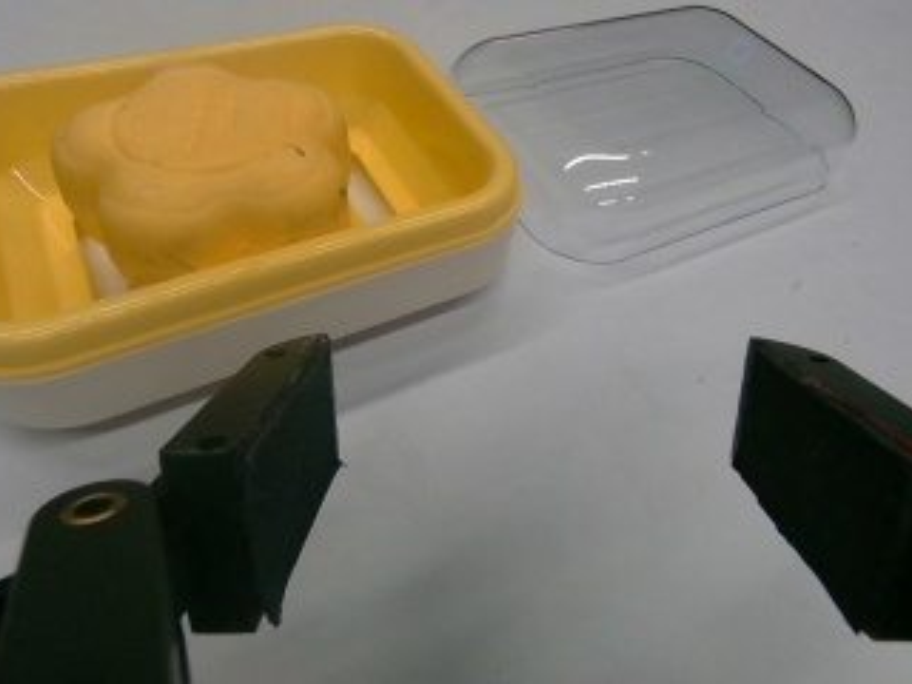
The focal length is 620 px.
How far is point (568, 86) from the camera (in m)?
0.246
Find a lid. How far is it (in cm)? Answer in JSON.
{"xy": [671, 126], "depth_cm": 23.7}
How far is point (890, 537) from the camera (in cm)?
6.7
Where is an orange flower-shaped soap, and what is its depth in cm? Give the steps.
Position in the image: (200, 163)
Edges: (66, 203), (343, 123)
Size in pixels = sqrt((343 - 66)**2 + (203 - 123)**2) = 288 px
Real size ~ 6.3 cm
Distance from the camera = focal length * real size / size in pixels = 620 * 6.3 / 288 = 13.6 cm
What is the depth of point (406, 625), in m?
0.121
